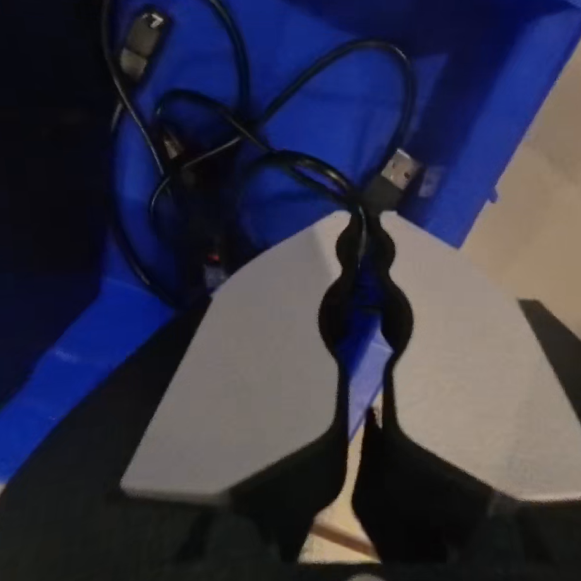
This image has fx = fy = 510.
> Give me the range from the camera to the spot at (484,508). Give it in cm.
Approximately 6.3 centimetres.
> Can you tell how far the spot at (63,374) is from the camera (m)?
That's 0.228 metres.
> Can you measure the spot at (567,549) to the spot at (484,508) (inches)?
Roughly 0.4 inches.
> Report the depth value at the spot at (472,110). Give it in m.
I'd estimate 0.145 metres.
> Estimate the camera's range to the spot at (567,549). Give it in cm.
I'd estimate 5.6 centimetres.
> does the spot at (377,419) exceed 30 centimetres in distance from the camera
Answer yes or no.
No
